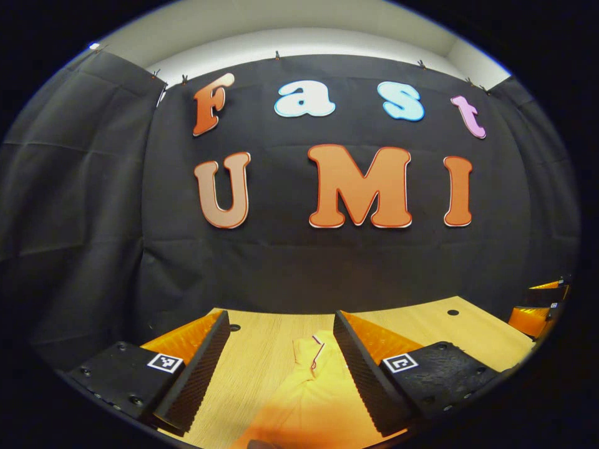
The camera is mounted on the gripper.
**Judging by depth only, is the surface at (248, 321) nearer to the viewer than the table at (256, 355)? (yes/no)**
No.

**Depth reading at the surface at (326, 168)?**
About 0.645 m.

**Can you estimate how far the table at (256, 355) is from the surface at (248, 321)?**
About 0.219 m.

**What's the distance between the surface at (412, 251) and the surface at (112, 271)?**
About 1.181 m.

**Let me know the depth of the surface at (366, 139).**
About 0.633 m.

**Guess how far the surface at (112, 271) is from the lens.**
About 0.511 m.

